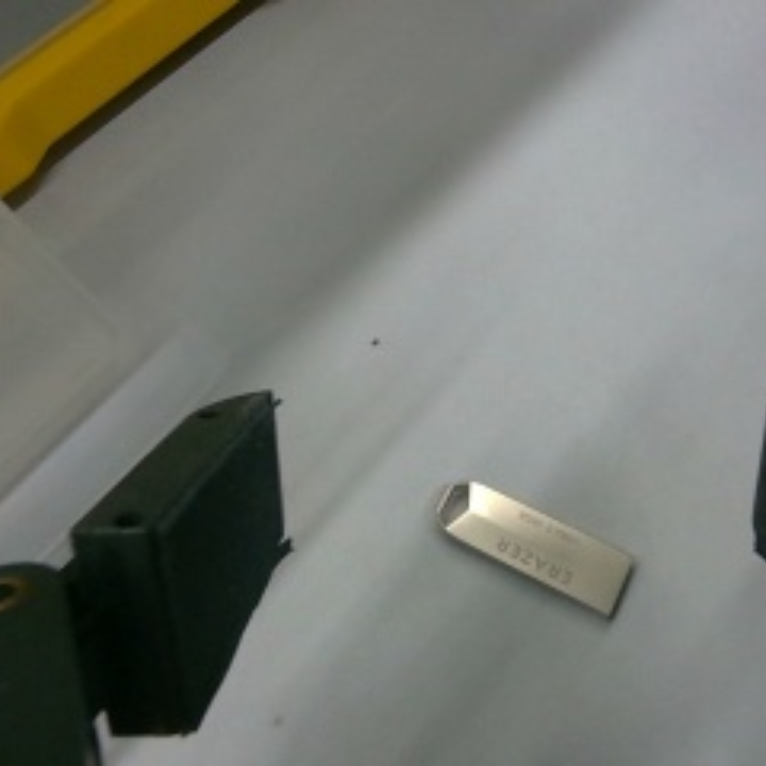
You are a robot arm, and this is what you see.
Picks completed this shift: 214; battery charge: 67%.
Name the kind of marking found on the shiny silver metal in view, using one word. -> Lettering
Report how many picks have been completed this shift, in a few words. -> 214 picks
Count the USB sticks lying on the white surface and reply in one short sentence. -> There is one USB stick.
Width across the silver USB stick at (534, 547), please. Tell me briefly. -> Approximately 1.2 centimeters.
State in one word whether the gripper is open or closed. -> Open
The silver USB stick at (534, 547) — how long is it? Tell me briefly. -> Around 3.8 centimeters long.
